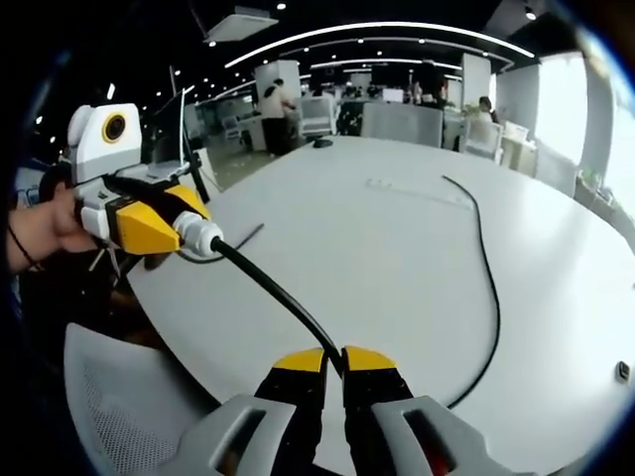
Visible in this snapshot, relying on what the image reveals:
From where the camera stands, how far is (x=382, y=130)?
982 millimetres

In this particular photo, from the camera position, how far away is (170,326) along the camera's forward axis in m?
0.264

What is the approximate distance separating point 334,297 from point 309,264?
0.274 ft

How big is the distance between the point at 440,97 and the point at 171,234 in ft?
10.735

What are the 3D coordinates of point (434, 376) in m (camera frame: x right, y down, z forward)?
(0.127, 0.156, 0.191)

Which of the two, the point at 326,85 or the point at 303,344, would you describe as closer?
the point at 303,344

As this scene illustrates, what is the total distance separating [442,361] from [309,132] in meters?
2.847

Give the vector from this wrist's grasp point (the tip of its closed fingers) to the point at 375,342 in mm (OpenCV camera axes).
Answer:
(57, 60, 114)

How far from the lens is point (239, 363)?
22.6 cm

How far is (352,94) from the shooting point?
9.976 ft

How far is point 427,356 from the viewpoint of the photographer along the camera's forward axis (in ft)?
0.697

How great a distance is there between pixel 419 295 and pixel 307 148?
89.6 centimetres

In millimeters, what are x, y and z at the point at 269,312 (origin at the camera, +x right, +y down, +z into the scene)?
(-84, 98, 287)

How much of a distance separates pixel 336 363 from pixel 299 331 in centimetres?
17.3

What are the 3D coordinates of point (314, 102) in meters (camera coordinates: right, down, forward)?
(-0.167, -1.842, 2.243)

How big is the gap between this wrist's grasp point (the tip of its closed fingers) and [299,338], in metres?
0.146

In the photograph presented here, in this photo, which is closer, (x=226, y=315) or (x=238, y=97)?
(x=226, y=315)

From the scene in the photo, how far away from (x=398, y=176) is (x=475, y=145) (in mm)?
2282

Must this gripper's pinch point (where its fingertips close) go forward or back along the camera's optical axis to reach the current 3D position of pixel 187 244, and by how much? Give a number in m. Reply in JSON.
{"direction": "back", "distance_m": 0.024}

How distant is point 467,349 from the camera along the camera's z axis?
0.205m

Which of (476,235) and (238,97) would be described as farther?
(238,97)

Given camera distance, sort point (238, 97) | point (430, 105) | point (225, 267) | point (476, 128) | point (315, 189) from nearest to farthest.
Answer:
point (225, 267), point (315, 189), point (476, 128), point (430, 105), point (238, 97)

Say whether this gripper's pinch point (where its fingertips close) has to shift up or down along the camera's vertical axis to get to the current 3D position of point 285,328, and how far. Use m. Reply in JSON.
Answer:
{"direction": "down", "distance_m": 0.051}

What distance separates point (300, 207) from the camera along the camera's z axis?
50.3 centimetres

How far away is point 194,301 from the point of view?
305 mm

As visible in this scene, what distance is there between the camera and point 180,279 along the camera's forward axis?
0.349 metres

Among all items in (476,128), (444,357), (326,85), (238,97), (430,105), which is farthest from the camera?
(238,97)
